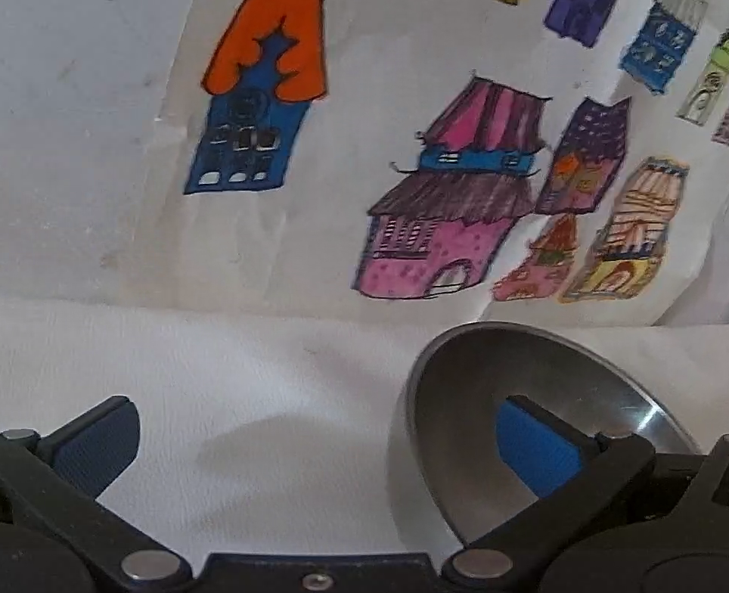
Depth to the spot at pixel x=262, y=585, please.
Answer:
Approx. 58mm.
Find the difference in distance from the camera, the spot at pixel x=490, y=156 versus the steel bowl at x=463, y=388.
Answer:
Approx. 48mm.
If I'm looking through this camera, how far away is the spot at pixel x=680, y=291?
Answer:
Approx. 382mm.
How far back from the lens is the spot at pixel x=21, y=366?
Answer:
Approx. 164mm.
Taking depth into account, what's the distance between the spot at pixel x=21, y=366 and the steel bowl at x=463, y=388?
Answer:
Approx. 150mm.
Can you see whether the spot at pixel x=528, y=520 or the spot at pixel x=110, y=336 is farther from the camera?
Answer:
The spot at pixel x=110, y=336.
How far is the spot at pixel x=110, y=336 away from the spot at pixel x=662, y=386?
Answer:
Approx. 319mm.
